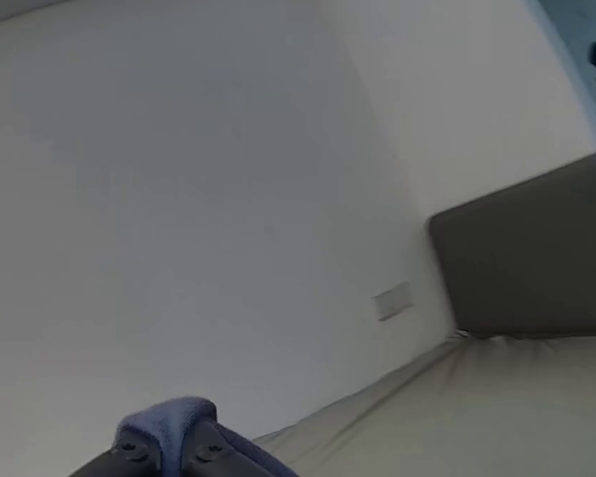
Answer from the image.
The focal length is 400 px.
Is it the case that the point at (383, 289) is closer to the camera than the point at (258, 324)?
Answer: No
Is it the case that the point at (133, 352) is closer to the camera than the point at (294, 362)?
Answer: Yes
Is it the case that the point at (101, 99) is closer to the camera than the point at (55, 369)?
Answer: No
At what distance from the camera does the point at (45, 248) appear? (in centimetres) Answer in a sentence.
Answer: Seen from the camera, the point at (45, 248) lies at a depth of 111 cm.
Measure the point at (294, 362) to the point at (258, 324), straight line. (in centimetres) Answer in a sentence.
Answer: distance from the point at (294, 362) to the point at (258, 324) is roughly 19 cm
